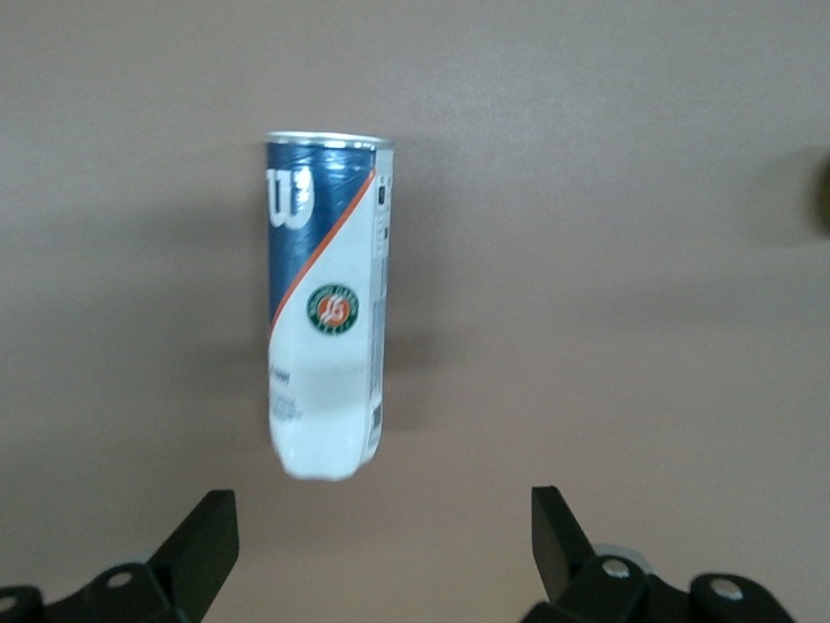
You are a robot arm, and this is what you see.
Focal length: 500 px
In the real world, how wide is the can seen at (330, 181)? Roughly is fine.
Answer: About 7 cm.
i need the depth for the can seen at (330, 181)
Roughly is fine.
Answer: About 27 cm.
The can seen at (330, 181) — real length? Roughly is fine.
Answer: About 21 cm.
